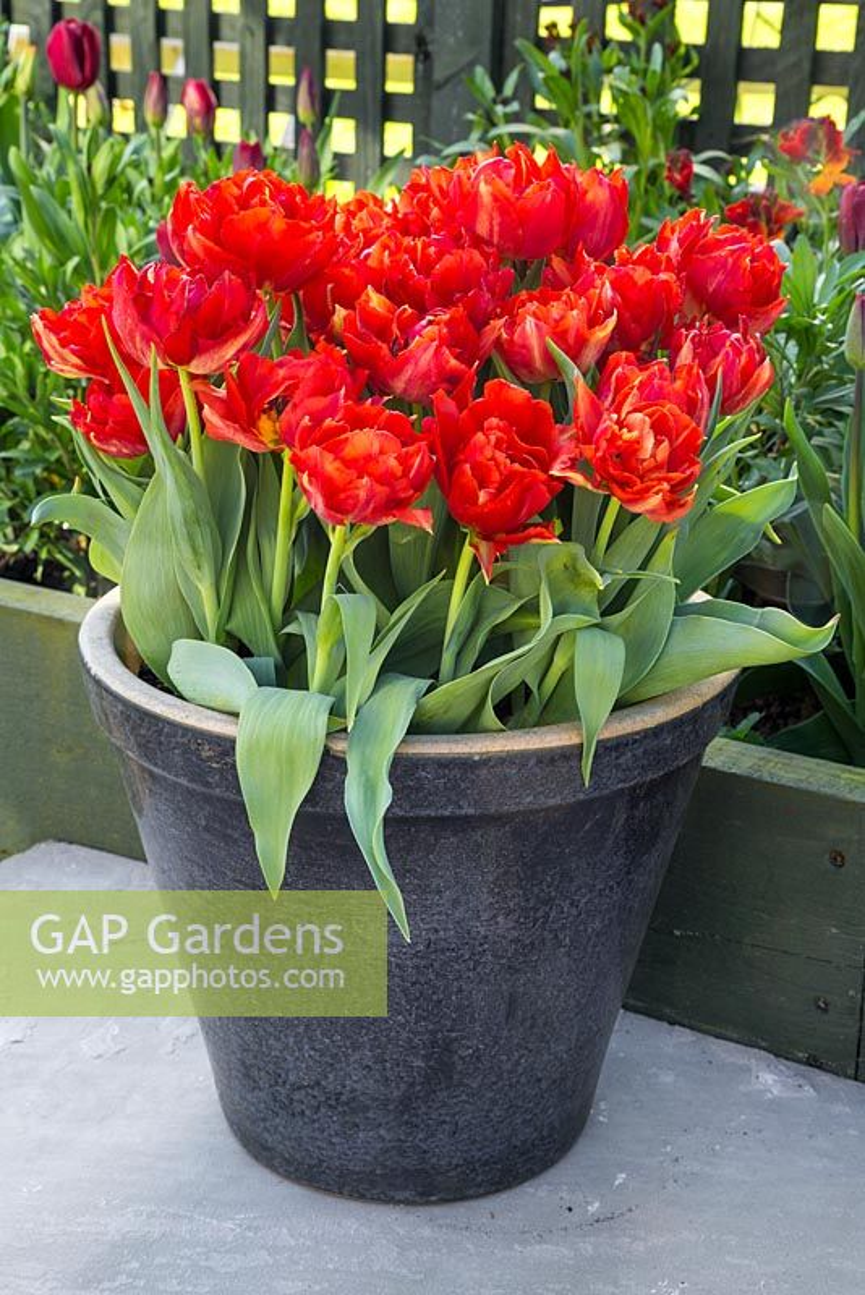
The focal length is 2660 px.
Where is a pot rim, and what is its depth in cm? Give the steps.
Position in the image: (413, 745)
Edge pixels: (88, 672), (715, 696)
Size in pixels = √((715 - 88)² + (696 - 672)²) = 627 px
Physical size ≈ 34.8 cm
Depth = focal length · physical size / size in pixels = 2660 · 34.8 / 627 = 147.6 cm
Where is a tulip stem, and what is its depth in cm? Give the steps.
Position in the image: (282, 543)
Edge pixels: (277, 633), (287, 455)
Size in pixels = √((287 - 277)² + (633 - 455)²) = 178 px
Physical size ≈ 9.7 cm
Depth = focal length · physical size / size in pixels = 2660 · 9.7 / 178 = 145.0 cm
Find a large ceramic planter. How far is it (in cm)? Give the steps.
Position in the image: (475, 929)
Edge pixels: (96, 711), (616, 1012)
Size in pixels = √((616 - 96)² + (1012 - 711)²) = 601 px
Physical size ≈ 34.6 cm
Depth = focal length · physical size / size in pixels = 2660 · 34.6 / 601 = 153.1 cm
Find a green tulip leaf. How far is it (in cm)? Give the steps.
Position in the image: (374, 776)
Edge pixels: (384, 675), (404, 934)
Size in pixels = √((404 - 384)² + (934 - 675)²) = 260 px
Physical size ≈ 13.7 cm
Depth = focal length · physical size / size in pixels = 2660 · 13.7 / 260 = 140.2 cm
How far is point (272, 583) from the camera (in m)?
1.48
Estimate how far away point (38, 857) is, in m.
2.04
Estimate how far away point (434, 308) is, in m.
1.44
